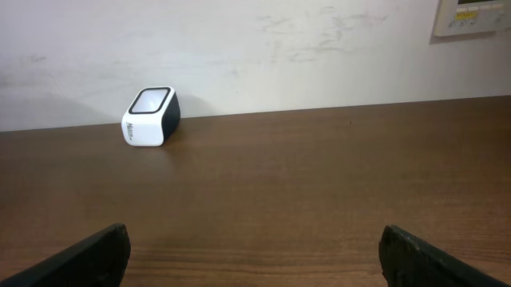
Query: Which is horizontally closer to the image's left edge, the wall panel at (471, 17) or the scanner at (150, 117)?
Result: the scanner
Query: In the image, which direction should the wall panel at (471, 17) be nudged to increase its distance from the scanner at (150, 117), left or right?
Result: right
